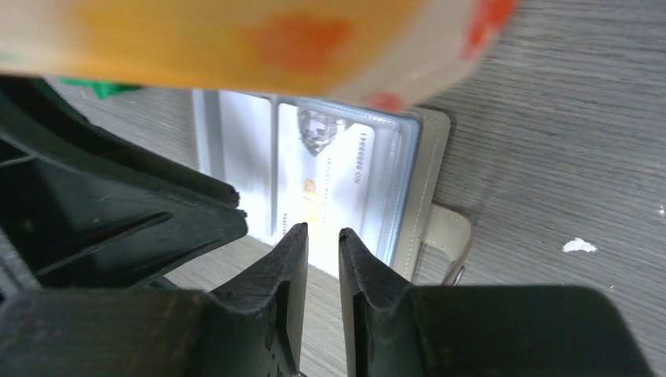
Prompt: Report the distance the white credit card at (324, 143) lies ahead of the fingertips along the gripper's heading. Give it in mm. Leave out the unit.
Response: 41

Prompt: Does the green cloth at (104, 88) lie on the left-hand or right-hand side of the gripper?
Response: left

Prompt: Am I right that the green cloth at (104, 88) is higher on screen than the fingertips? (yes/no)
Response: Yes

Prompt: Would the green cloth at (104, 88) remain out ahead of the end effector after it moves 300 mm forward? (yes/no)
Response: No

